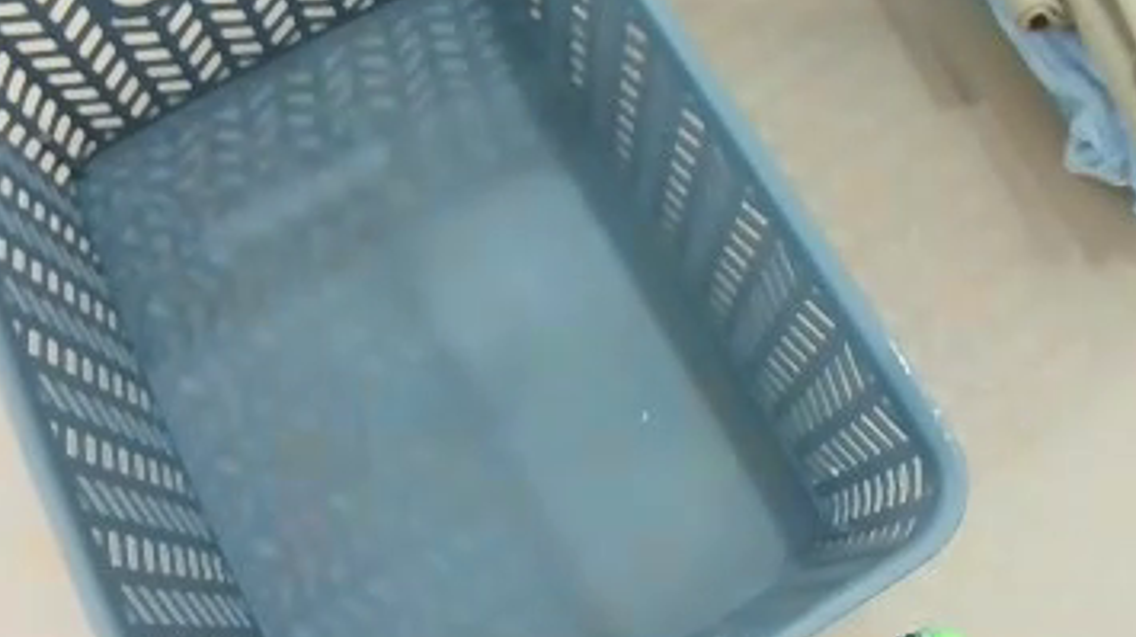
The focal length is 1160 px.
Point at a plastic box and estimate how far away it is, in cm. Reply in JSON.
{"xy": [449, 385], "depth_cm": 42.6}
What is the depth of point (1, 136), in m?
0.40
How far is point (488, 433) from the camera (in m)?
0.42
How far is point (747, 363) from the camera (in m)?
0.41
